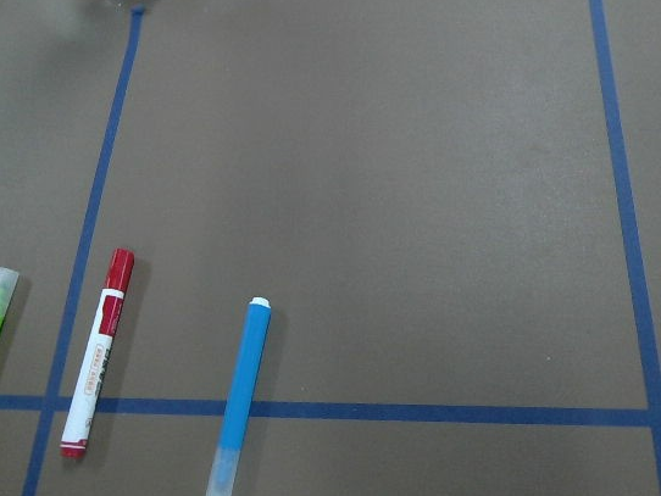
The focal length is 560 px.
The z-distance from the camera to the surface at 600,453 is 32.5 centimetres.
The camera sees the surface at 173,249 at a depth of 42.9 centimetres.
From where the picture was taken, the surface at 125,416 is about 38.7 centimetres away.
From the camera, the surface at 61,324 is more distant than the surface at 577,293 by 6.0 centimetres.
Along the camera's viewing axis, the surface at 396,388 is 36.1 centimetres out.
